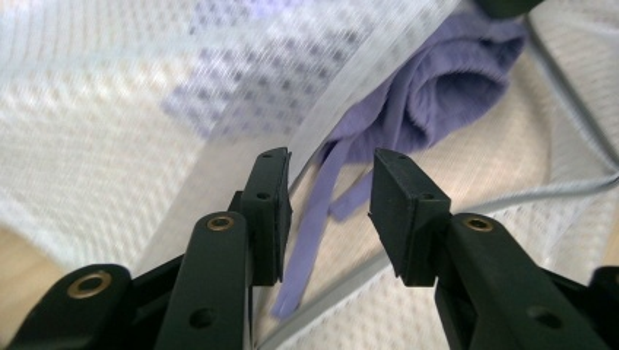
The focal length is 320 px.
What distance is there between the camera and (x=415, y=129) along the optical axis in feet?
0.604

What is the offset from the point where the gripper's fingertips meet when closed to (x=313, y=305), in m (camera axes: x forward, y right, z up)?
(0.040, -0.008, -0.060)

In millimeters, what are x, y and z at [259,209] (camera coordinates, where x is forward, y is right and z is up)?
(79, -13, -8)

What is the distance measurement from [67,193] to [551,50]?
0.318 meters

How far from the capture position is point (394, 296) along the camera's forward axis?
15.2 cm

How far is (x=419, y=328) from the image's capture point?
146 millimetres

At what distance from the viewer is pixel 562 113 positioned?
20.3cm

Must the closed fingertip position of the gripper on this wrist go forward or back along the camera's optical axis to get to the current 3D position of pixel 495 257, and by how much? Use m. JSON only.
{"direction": "back", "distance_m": 0.051}

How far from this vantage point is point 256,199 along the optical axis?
7.9 centimetres

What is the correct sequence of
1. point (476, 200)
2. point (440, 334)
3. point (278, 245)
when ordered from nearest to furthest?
1. point (278, 245)
2. point (440, 334)
3. point (476, 200)

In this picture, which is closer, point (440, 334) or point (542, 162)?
point (440, 334)

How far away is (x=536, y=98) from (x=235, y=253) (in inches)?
8.93

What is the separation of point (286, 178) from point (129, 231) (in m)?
0.107

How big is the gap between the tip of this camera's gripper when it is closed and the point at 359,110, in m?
0.069

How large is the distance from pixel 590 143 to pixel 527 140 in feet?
0.131

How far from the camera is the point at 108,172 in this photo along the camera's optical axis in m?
0.171

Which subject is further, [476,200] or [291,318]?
[476,200]

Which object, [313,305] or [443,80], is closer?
[313,305]

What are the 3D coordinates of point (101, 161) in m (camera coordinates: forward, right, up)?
(0.173, -0.114, 0.008)

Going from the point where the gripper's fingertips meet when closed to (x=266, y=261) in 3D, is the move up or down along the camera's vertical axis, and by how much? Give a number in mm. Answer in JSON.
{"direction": "down", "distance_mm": 21}

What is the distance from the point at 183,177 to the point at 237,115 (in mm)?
46

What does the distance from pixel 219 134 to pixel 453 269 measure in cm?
14.6

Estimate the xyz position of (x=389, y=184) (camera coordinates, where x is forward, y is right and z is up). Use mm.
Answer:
(90, 22, -3)

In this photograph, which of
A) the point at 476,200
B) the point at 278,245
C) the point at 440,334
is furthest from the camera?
the point at 476,200

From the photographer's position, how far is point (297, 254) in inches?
6.32

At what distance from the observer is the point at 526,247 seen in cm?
16.7

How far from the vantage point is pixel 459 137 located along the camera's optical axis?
0.629ft
